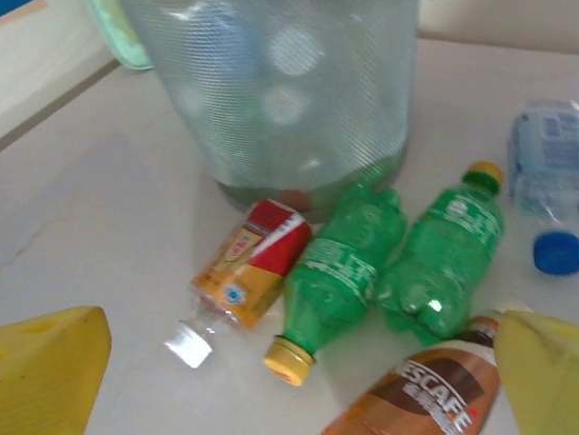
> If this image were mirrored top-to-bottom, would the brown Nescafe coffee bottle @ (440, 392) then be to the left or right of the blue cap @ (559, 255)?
left
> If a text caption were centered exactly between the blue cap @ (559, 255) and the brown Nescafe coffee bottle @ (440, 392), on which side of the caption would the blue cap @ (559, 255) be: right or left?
right
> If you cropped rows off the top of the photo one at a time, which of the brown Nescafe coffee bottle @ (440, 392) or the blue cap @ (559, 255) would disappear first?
the blue cap
